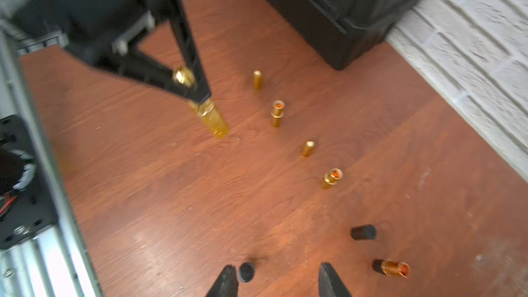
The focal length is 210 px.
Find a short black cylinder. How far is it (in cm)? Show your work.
Location: (365, 232)
Opposite edges: (350, 233), (376, 231)
Apparent size = sqrt((376 - 350)^2 + (233 - 231)^2) = 26 px
Actual size: about 4.2 cm
Depth = focal length * actual size / apparent size = 210 * 4.2 / 26 = 33.9 cm
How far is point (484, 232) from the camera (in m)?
0.381
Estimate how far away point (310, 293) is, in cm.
31.7
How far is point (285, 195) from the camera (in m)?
0.361
